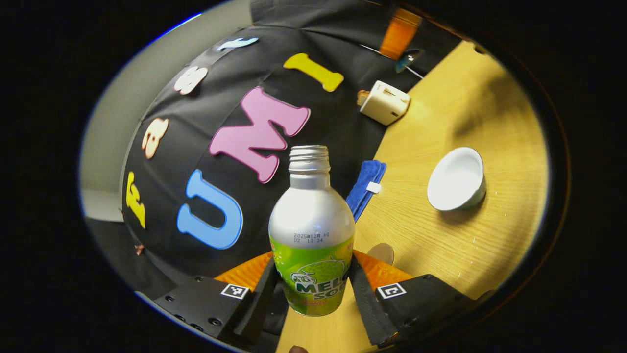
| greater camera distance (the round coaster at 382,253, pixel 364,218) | pixel 364,218 |
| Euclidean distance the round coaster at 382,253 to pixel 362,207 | 0.212 meters |
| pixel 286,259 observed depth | 0.091 meters |
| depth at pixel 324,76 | 0.575 meters |
